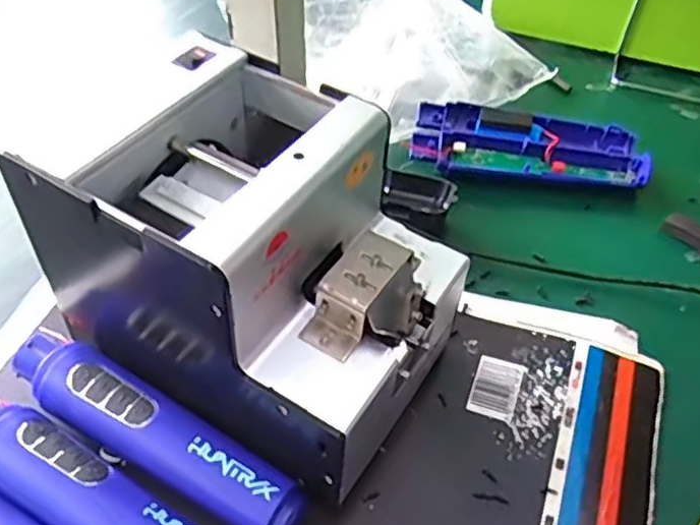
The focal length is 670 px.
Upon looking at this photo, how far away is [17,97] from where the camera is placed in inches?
32.17

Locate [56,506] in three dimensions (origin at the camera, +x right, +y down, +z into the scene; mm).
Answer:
(-134, 112, 305)

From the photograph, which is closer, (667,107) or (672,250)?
(672,250)

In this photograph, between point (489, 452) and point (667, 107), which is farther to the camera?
point (667, 107)

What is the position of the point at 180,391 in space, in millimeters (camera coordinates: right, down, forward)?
(-86, 66, 340)

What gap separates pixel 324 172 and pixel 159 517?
0.560 feet

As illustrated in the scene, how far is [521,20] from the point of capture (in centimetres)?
73.1

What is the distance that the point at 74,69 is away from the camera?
864 millimetres

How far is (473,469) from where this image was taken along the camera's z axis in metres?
0.349

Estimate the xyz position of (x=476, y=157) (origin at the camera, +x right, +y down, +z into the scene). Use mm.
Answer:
(96, -80, 508)

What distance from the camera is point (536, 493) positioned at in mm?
338

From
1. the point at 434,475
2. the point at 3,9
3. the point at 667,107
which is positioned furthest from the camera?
the point at 3,9

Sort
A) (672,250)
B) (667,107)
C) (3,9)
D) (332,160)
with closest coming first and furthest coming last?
(332,160) → (672,250) → (667,107) → (3,9)

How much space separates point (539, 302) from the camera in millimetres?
428

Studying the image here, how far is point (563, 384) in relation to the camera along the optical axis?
38.1cm

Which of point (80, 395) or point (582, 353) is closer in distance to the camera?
point (80, 395)

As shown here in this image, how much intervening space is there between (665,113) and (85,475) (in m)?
0.523

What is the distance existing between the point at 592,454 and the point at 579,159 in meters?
0.245

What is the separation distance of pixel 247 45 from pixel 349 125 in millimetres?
186

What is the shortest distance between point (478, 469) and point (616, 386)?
10.1 centimetres

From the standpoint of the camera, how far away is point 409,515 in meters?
0.331

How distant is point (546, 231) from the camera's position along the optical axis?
465 millimetres

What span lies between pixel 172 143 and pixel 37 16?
640 millimetres
